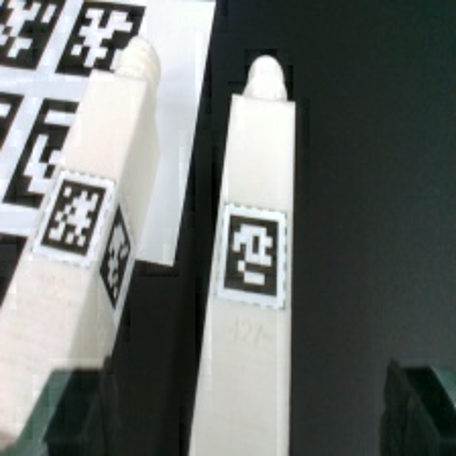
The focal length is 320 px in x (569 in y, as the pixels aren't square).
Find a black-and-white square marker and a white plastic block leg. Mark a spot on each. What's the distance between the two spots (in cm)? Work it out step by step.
Black-and-white square marker: at (253, 265), depth ≈ 12.2 cm
White plastic block leg: at (243, 395), depth ≈ 10.4 cm
Offset in the image plane ≈ 2.3 cm
Depth offset = 12.2 − 10.4 = 1.8 cm
Distance = √(offset in the image plane² + depth offset²) = √(2.3² + 1.8²) = 2.9 cm
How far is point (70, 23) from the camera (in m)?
0.233
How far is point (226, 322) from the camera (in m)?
0.113
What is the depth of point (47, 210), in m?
0.135
